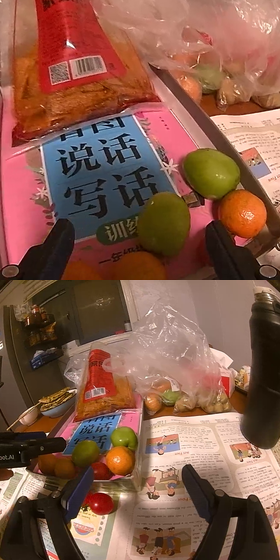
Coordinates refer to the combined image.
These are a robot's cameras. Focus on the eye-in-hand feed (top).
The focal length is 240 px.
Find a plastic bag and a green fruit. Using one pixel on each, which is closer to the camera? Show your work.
Plastic bag: pixel (224, 24), depth ≈ 23.7 cm
Green fruit: pixel (164, 224), depth ≈ 16.1 cm
Depths: 16.1 < 23.7
Answer: green fruit
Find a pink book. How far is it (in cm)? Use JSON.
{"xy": [23, 190], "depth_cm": 20.3}
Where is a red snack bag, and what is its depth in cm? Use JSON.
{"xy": [69, 51], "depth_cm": 21.8}
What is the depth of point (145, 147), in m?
0.251
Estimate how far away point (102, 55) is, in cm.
24.1
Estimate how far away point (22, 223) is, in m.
0.184
